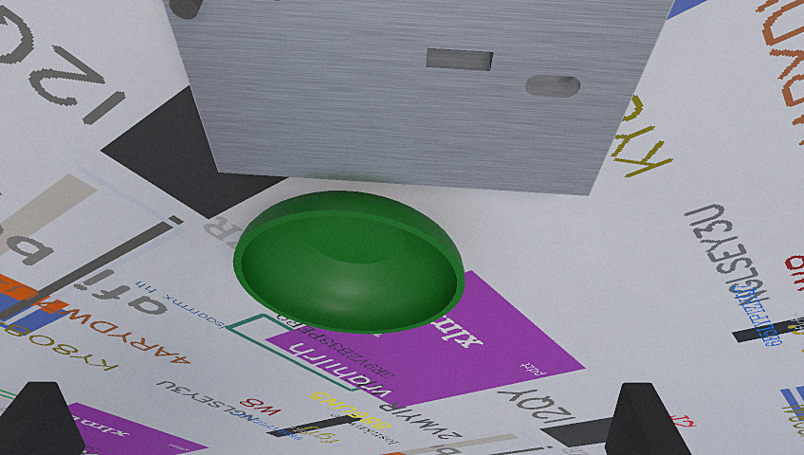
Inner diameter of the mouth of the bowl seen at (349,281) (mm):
80
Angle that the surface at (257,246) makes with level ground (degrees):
49
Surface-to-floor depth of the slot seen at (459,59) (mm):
8
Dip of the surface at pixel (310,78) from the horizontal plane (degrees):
0
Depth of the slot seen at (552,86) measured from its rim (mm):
6
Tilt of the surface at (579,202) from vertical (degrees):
90
